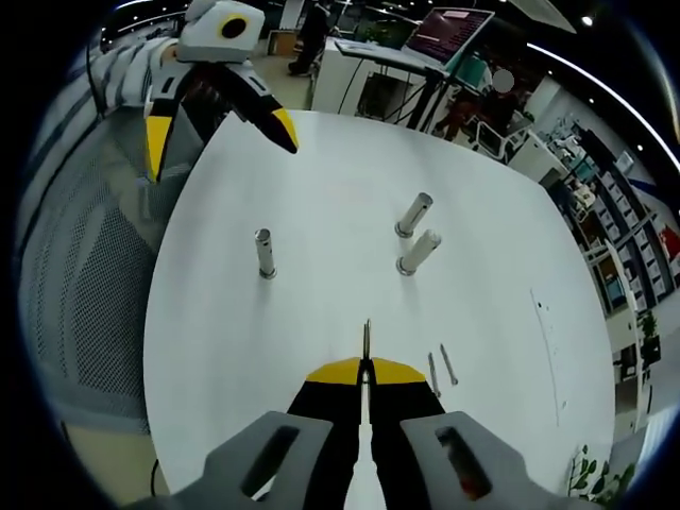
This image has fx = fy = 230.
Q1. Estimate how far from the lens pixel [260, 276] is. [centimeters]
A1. 21.6 centimeters.

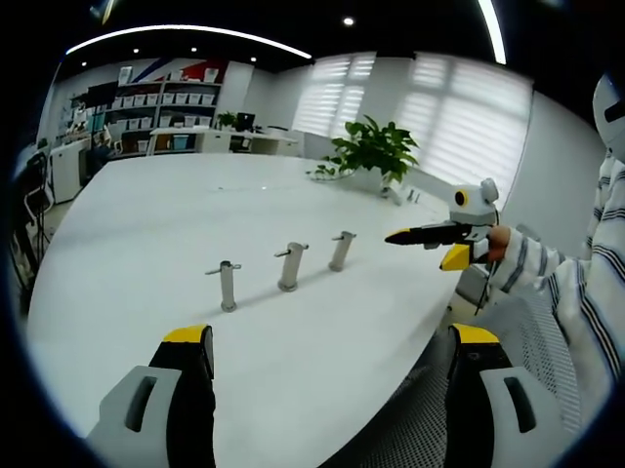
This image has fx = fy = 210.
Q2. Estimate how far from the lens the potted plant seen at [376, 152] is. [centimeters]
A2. 85.4 centimeters.

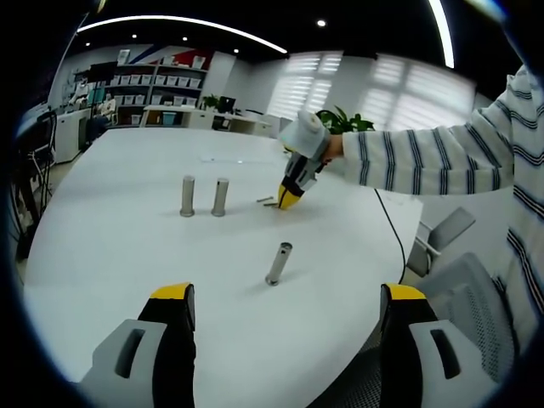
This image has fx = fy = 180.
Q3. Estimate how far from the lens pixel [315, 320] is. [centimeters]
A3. 18.4 centimeters.

